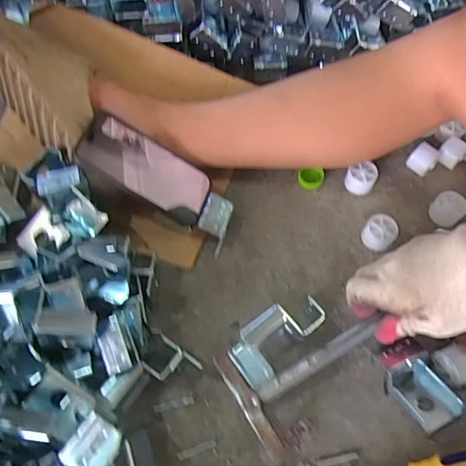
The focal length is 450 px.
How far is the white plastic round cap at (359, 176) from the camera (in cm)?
53.8
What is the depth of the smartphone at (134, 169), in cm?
48.3
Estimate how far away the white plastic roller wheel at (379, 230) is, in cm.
50.6
